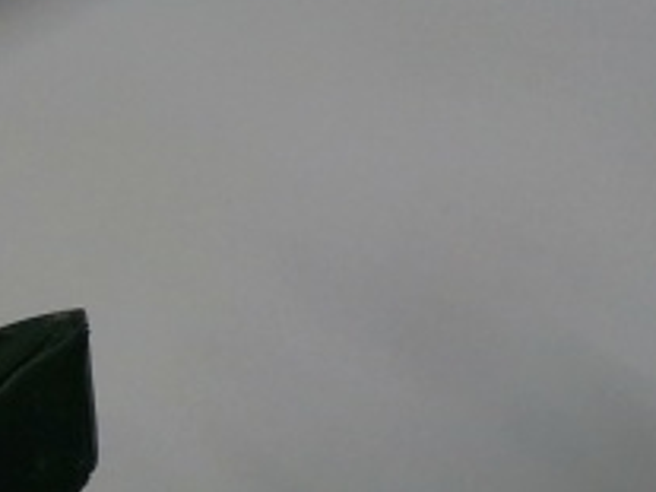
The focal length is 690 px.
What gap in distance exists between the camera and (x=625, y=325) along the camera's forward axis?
18.5 centimetres

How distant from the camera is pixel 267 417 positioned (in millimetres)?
184

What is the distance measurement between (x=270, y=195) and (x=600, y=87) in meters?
0.126

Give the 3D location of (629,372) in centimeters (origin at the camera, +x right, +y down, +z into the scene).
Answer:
(7.9, 3.3, 17.6)

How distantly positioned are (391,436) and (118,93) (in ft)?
0.619

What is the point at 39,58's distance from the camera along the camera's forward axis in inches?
12.37

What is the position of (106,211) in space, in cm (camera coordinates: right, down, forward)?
(-7.7, -1.2, 24.5)

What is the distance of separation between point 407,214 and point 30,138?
15.6 centimetres

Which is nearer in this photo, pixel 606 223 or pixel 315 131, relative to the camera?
pixel 606 223

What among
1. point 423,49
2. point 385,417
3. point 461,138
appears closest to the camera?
point 385,417

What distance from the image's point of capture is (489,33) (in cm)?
27.9

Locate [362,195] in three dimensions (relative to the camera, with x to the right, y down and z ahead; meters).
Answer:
(0.012, -0.017, 0.232)

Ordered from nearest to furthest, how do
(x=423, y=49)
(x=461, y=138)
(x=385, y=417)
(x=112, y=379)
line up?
(x=385, y=417) → (x=112, y=379) → (x=461, y=138) → (x=423, y=49)

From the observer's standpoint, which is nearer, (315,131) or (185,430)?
(185,430)

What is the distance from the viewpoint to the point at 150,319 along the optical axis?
0.693ft

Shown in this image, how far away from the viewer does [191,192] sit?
245 mm

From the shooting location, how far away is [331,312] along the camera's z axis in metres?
0.203

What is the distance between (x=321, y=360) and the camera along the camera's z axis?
19.3 centimetres

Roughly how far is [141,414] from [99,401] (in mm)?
14

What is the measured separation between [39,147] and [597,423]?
224mm

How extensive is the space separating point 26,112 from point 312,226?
142 mm

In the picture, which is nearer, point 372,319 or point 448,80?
point 372,319

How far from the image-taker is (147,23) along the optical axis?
32.0 centimetres
